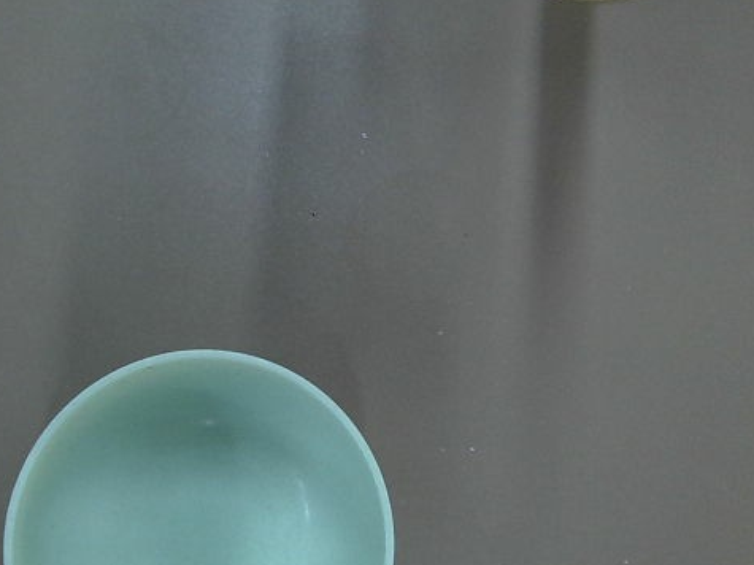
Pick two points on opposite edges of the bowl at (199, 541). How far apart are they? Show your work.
Physical size ≈ 13.5 cm
Edge pixels: (5, 539), (392, 539)
Size in pixels = 392 - 5 = 387 px
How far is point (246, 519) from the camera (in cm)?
30.8
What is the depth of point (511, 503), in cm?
32.1
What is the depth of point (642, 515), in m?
0.324
